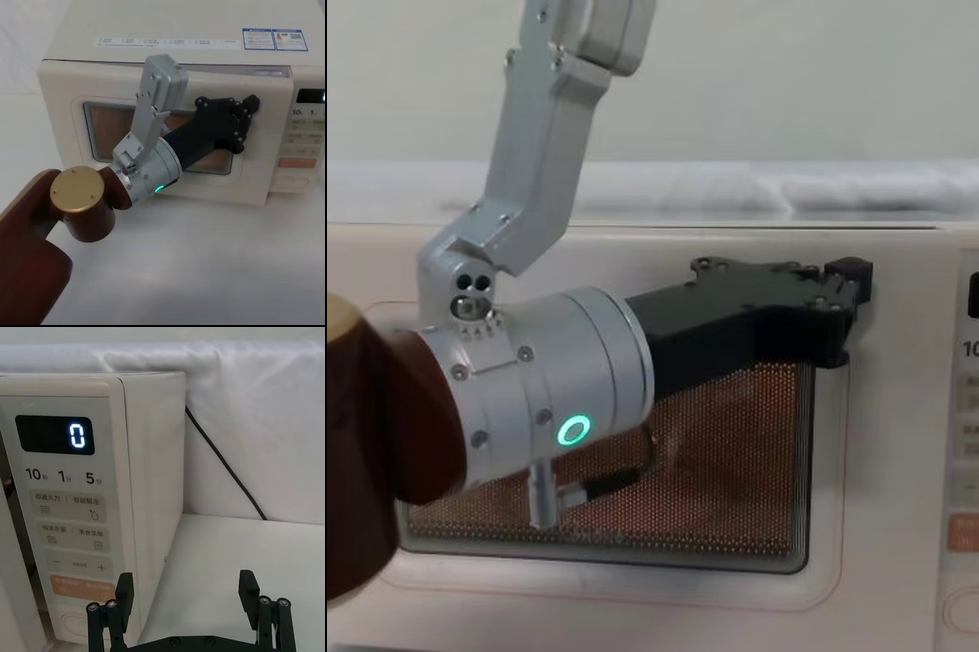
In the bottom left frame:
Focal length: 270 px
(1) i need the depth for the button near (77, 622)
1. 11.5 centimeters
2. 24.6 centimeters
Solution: 2
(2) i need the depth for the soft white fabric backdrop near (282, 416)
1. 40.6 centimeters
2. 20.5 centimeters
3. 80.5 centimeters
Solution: 1
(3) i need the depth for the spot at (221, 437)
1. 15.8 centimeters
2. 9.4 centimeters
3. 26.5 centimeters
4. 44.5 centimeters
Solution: 4
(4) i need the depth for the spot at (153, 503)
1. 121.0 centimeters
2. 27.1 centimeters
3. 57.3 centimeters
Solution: 2
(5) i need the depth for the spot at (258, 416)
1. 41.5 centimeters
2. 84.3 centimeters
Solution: 1
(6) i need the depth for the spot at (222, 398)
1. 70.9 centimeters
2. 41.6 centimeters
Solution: 2
